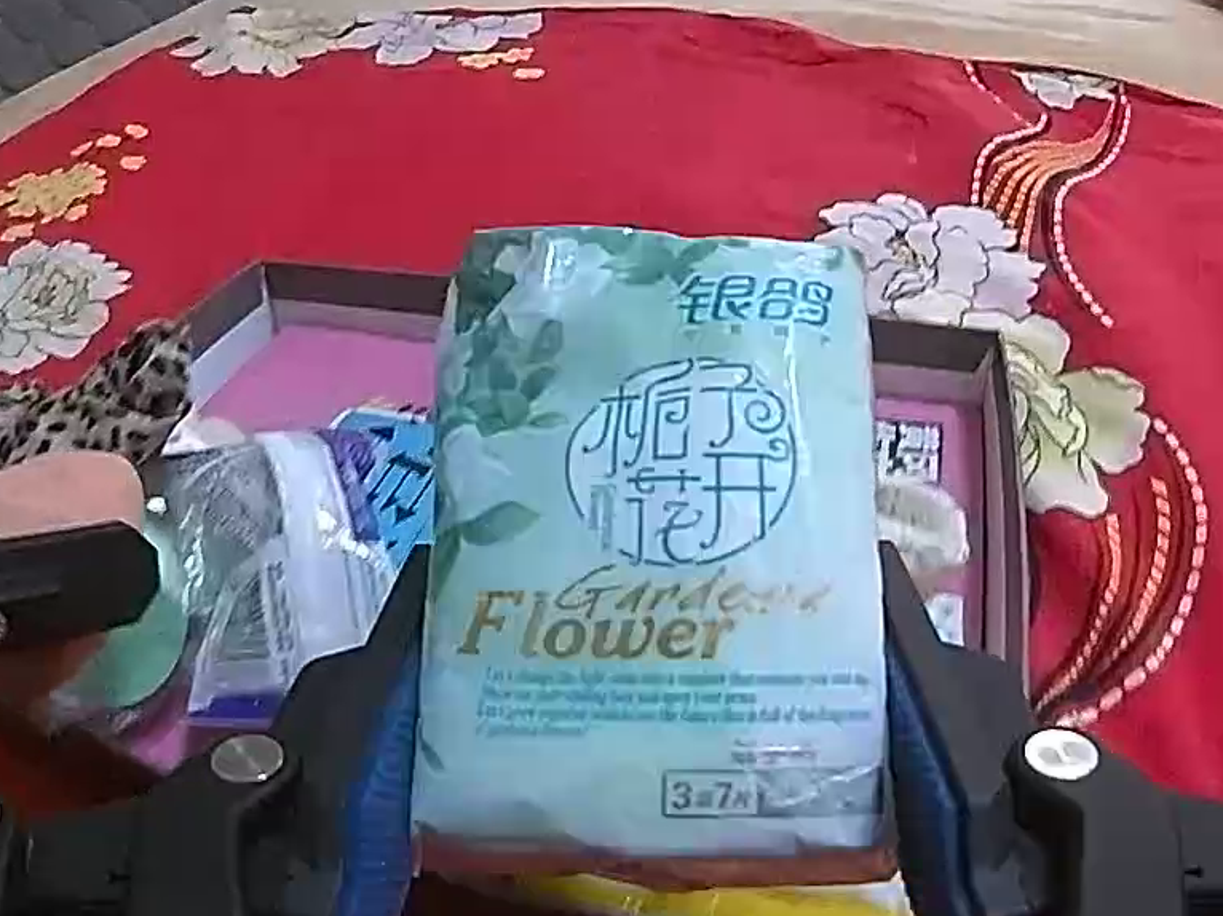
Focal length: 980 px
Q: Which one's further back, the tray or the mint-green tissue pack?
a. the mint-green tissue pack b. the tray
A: b
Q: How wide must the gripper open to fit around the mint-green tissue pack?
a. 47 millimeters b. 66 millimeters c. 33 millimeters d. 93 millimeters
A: a
